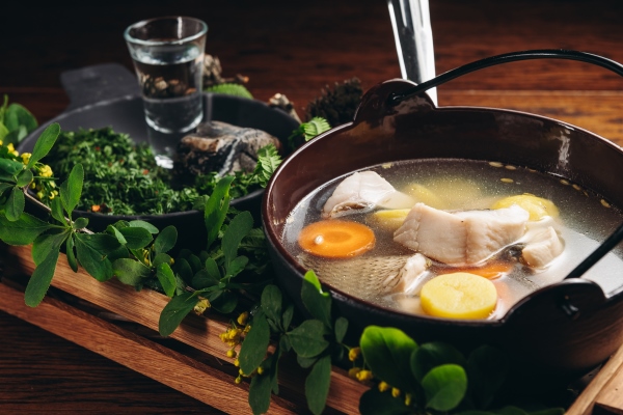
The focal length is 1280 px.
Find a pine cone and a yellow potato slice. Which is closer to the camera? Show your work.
Pine cone: at (336, 103), depth ~ 75.5 cm
Yellow potato slice: at (459, 296), depth ~ 54.8 cm
Compare the depths: 54.8 < 75.5
Answer: yellow potato slice
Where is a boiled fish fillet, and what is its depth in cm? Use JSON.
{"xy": [461, 232], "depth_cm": 58.5}
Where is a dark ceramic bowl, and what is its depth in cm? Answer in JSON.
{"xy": [128, 118], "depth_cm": 81.0}
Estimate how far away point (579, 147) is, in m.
0.621
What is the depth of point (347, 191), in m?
0.626
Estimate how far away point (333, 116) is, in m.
0.755
